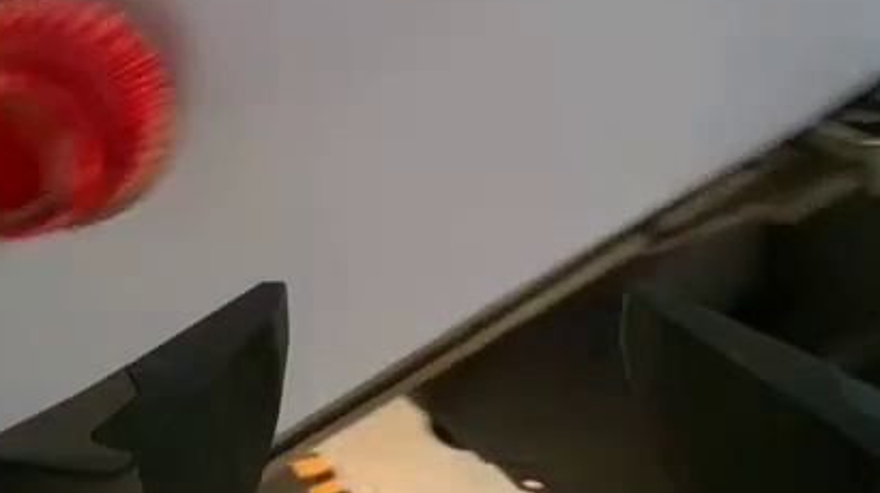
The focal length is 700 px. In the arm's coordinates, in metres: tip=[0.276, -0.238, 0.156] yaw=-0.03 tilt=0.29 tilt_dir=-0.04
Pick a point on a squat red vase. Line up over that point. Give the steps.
Squat red vase: at (37, 108)
Where the gripper would land: (289, 97)
Offset right in the picture: about -0.067 m
Offset up in the picture: about 0.022 m
Picture right, in the arm's axes = (cos(yaw), sin(yaw)) = (cos(-0.03), sin(-0.03)) = (1.000, -0.030)
Picture up, in the arm's axes = (-sin(yaw), cos(yaw)) = (0.030, 1.000)
Move = offset right * picture right + offset up * picture up = -0.067 * (1.000, -0.030) + 0.022 * (0.030, 1.000) = (-0.066, 0.024) m
Goal = tip + move = (0.276, -0.238) + (-0.066, 0.024) = (0.210, -0.214) m
Distance to move = sqrt((-0.066)^2 + 0.024^2) = 0.070 m
Lined up to begin with (within 0.02 m)? 0.070 >= 0.02, so no
